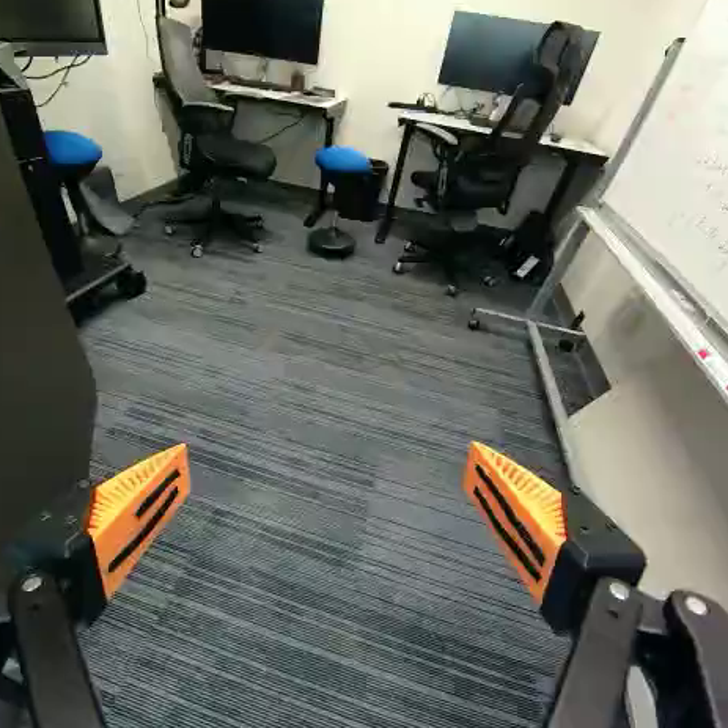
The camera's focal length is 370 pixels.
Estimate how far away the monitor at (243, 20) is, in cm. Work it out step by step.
Physical span ~ 75.2 cm
Edge pixels: (202, 15), (319, 30)
Span in the image = sqrt((319 - 202)**2 + (30 - 15)**2) = 118 px
Depth = focal length * physical span / span in the image = 370 * 75.2 / 118 = 235.8 cm
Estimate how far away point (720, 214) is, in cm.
86.7
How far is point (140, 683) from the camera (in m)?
0.78
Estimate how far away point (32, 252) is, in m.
0.91
